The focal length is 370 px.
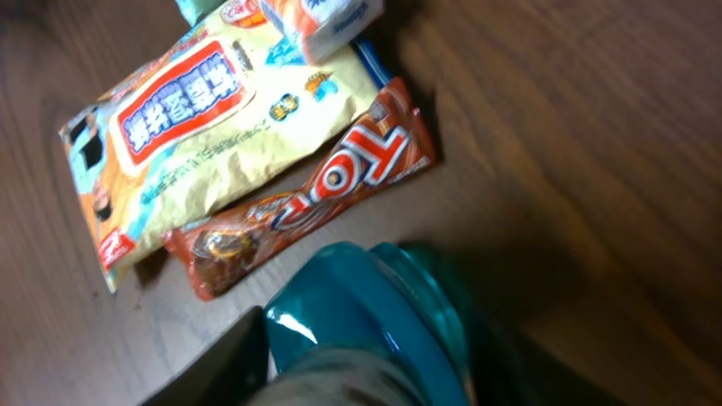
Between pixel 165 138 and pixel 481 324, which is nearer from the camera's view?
pixel 481 324

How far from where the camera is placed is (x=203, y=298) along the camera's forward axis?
0.756 feet

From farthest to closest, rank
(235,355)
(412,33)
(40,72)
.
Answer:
(40,72) > (412,33) > (235,355)

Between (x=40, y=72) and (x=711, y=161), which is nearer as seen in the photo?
(x=711, y=161)

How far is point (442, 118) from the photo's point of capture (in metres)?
0.214

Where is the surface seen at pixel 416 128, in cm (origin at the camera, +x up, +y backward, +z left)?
(4.0, -19.9, -3.2)

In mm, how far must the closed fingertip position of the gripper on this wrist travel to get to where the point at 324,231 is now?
131

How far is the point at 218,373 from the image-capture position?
0.064 meters

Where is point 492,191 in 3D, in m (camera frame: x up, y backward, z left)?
(0.006, -0.202, -0.074)

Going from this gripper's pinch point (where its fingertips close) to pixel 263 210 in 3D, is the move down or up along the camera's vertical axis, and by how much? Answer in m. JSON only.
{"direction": "up", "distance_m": 0.030}

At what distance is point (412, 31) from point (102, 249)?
23.3 cm

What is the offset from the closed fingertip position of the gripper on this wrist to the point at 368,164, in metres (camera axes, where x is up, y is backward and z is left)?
(0.055, -0.100, -0.006)

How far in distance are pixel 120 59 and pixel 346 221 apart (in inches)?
8.74

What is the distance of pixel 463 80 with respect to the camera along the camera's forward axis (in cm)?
21.4

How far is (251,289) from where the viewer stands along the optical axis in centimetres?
23.0

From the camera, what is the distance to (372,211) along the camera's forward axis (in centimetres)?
21.7

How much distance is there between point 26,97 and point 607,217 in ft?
1.395

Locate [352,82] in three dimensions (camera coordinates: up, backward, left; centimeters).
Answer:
(6.6, -20.4, 0.3)

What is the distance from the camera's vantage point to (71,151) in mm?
243

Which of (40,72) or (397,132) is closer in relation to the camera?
(397,132)

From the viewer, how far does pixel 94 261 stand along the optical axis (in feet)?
0.857

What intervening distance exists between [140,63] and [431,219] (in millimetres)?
244

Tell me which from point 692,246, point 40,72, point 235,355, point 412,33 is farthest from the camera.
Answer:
point 40,72

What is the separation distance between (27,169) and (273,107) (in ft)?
0.749

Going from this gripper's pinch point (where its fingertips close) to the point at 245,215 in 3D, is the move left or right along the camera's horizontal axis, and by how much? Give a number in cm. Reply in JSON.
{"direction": "left", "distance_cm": 6.3}

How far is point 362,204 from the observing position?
0.219 metres
